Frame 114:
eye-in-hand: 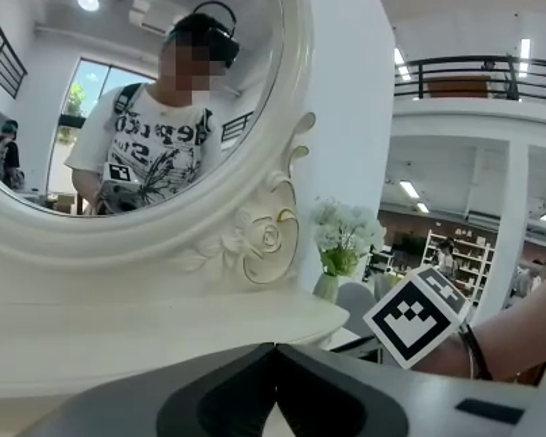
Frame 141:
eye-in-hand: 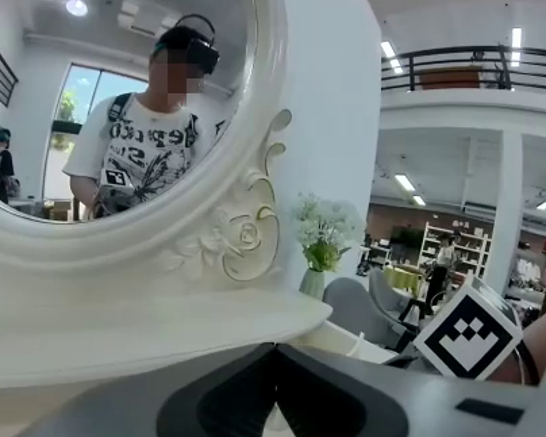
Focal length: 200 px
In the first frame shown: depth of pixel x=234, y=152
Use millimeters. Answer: 273 mm.
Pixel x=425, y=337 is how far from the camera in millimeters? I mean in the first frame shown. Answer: 134 mm.
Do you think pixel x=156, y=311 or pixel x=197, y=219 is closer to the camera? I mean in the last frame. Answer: Pixel x=156, y=311.
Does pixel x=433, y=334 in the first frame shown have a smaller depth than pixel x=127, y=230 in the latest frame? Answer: Yes.
